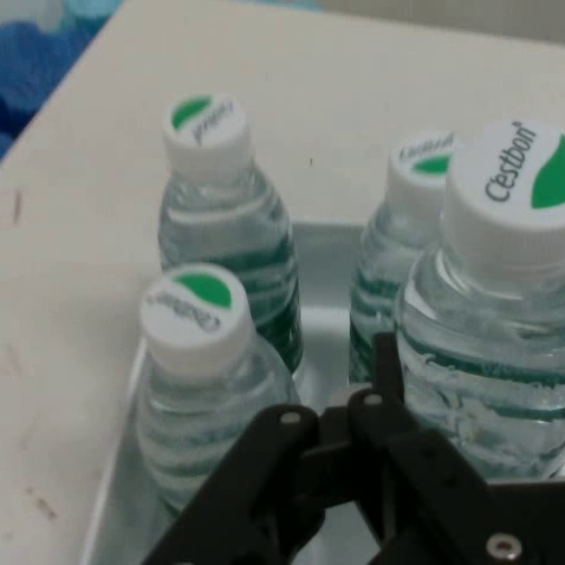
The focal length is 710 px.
Question: Which sideways nudge to the cap located at (206,128) is the risky one with the bottle located at (400,231) nearby, right or left from the camera's view?
Answer: right

Question: Seen by the camera, which item is not farther right, the cap located at (206,128) or the bottle located at (400,231)?
Answer: the cap

